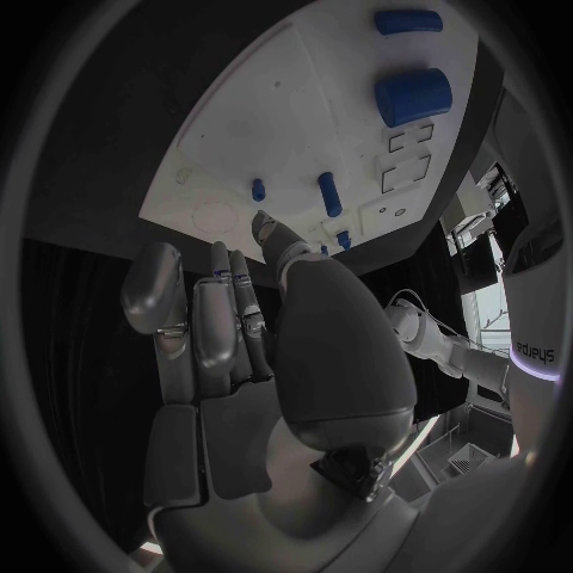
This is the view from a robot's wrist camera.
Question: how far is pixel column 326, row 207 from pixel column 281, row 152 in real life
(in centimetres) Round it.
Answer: 6

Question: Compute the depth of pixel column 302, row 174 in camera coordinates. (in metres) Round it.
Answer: 0.15

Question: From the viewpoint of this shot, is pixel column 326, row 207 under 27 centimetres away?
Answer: Yes

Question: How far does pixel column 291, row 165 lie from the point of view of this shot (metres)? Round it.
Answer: 0.14

